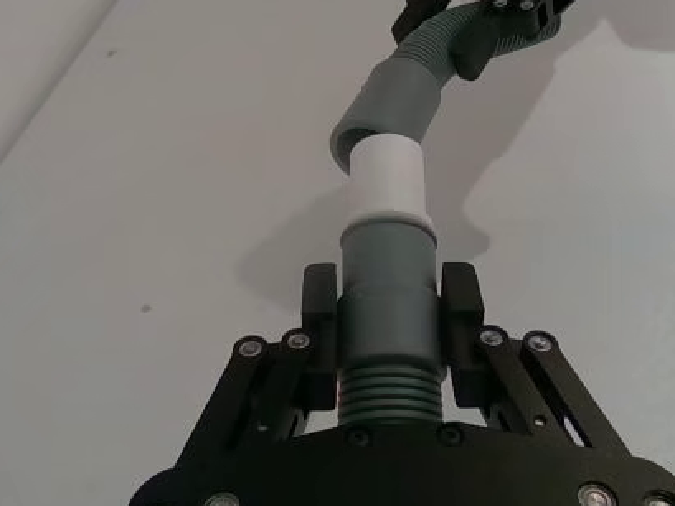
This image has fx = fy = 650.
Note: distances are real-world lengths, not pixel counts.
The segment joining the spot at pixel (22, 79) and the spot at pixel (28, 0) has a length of 7 centimeters.
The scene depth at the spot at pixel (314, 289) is 16 centimeters.
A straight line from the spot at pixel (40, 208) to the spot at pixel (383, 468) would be 35 centimeters long.
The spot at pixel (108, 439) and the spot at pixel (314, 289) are 18 centimeters apart.
